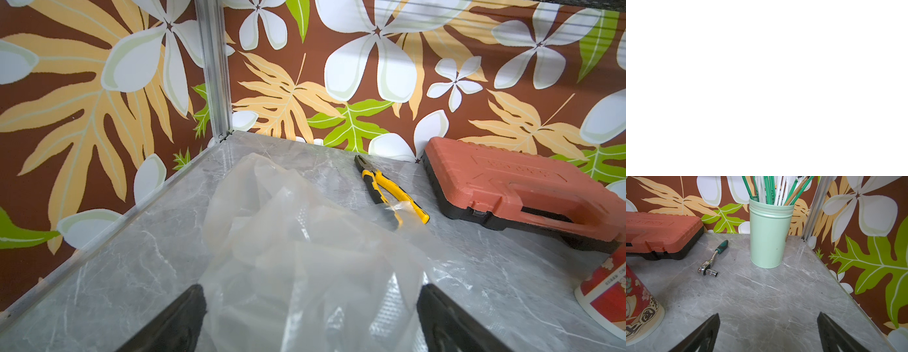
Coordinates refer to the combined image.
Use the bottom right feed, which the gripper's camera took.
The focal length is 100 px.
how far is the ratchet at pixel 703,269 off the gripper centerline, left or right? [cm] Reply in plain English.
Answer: Centering the tool tip on the ratchet at pixel 703,269 calls for a sideways translation of 15.2 centimetres to the left.
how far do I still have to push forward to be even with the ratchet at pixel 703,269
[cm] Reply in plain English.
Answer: Counting only the direction the gripper points, the ratchet at pixel 703,269 is ahead of the jaw tips by 14.3 centimetres.
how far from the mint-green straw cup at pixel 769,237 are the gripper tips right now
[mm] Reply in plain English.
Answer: From the fingertips, the distance to the mint-green straw cup at pixel 769,237 comes to 175 millimetres.
